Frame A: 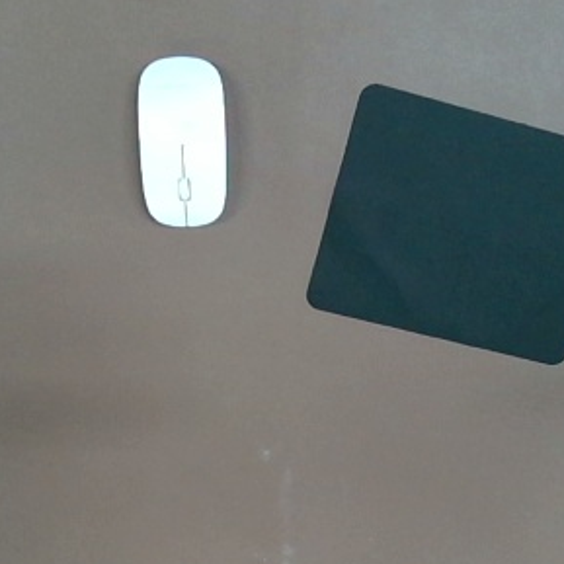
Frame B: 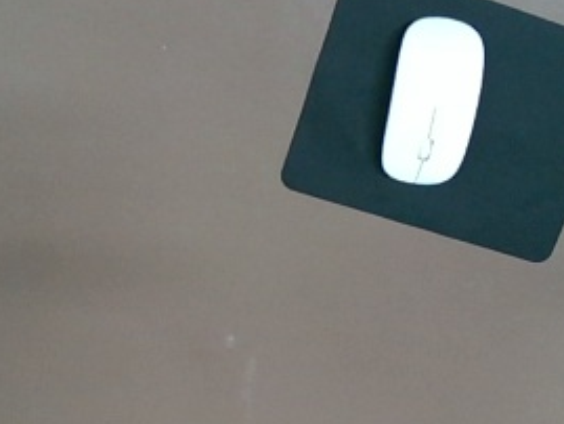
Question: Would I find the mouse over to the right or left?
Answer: Right.

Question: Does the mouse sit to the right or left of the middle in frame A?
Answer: Left.

